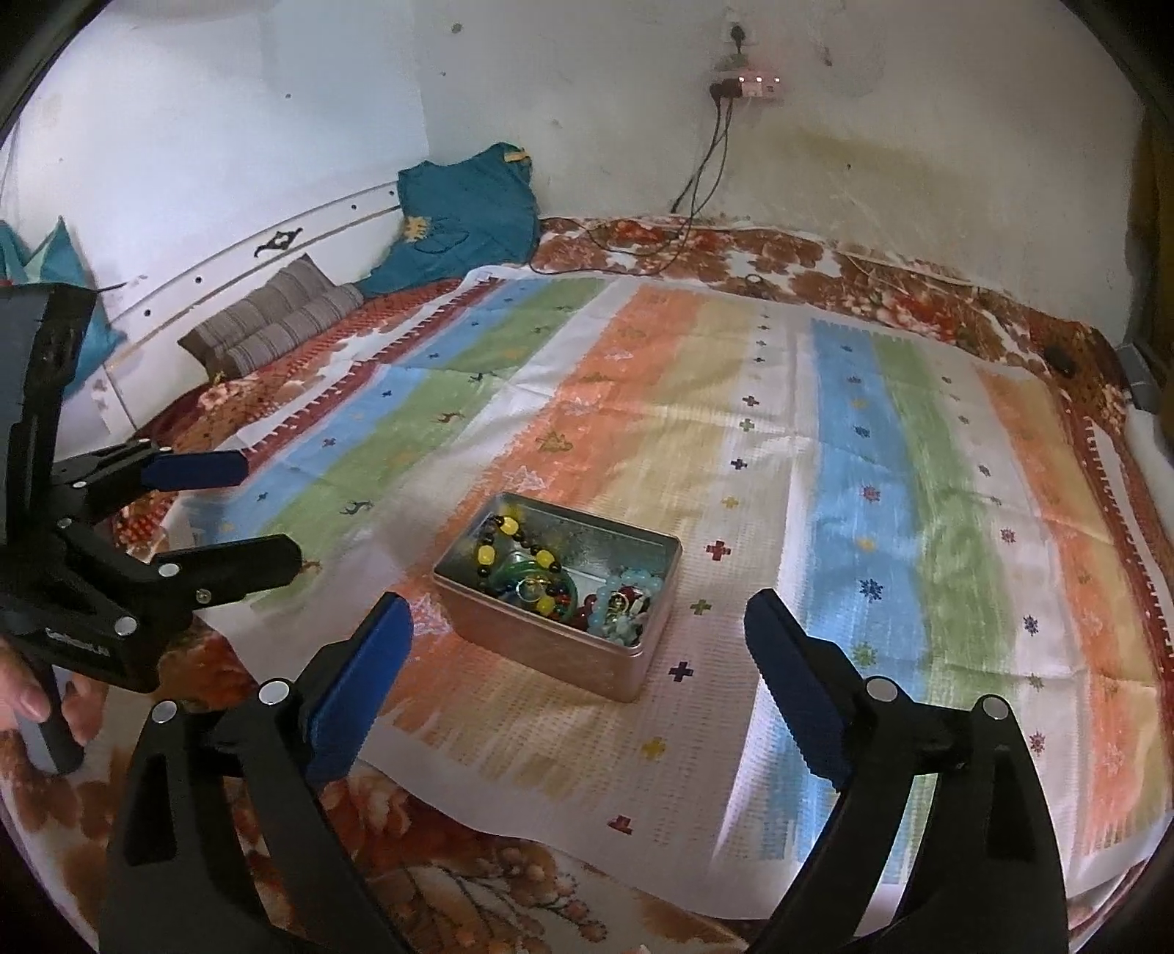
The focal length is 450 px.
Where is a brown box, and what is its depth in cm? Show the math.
Position in the image: (593, 548)
Endpoints: (525, 665), (581, 512)
Span in the image = sqrt((581 - 525)^2 + (665 - 512)^2) = 163 px
True span ≈ 11.2 cm
Distance = focal length * true span / span in the image = 450 * 11.2 / 163 = 30.9 cm
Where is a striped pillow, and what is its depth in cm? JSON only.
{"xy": [328, 310], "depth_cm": 79.9}
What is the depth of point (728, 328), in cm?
65.3
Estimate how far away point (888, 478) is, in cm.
39.4
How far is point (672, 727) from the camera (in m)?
0.24
